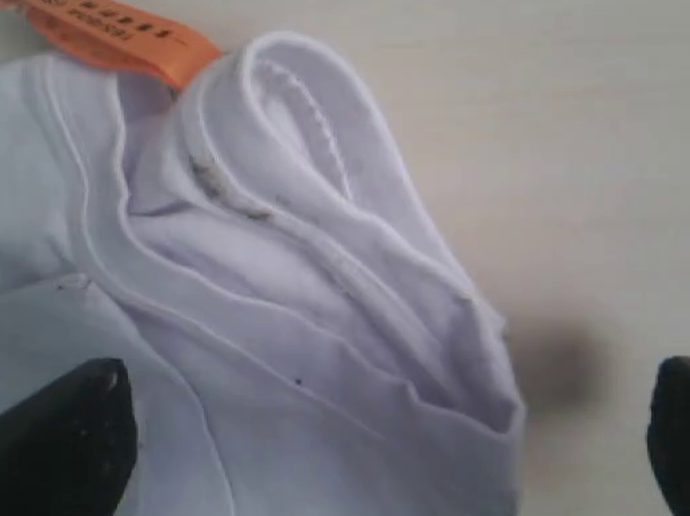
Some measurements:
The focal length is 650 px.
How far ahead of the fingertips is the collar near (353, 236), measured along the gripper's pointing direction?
0.8 inches.
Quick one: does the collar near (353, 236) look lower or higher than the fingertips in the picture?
Higher.
